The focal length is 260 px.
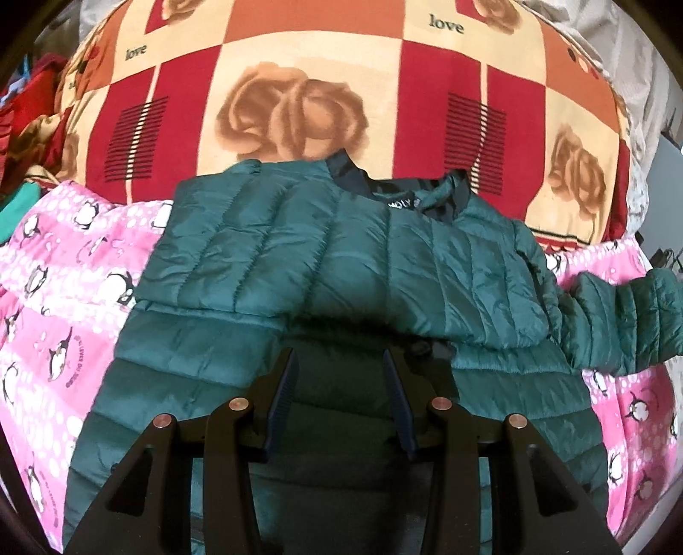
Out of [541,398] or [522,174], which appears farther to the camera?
[522,174]

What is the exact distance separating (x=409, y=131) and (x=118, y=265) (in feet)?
1.218

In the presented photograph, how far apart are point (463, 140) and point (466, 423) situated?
0.350 m

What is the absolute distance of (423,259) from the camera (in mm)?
211

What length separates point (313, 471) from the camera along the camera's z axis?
0.114 metres

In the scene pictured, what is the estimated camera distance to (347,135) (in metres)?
0.286

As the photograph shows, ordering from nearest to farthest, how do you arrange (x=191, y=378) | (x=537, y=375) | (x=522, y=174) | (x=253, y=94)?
(x=191, y=378) → (x=537, y=375) → (x=253, y=94) → (x=522, y=174)

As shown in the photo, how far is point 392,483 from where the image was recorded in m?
0.114

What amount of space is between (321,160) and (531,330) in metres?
0.296

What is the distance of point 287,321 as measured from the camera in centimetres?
17.1

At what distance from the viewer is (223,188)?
22.6 centimetres

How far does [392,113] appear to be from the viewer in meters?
0.277

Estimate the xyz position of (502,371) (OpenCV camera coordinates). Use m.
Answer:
(0.136, 0.072, 0.184)

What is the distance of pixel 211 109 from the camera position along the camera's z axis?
0.263 metres

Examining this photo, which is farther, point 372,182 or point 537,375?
point 372,182

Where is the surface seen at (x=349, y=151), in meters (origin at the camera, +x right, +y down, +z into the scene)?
(0.009, -0.166, 0.294)

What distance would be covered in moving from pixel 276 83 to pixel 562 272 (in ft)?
1.641

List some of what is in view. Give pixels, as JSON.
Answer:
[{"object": "pink penguin-print blanket", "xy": [51, 299]}]
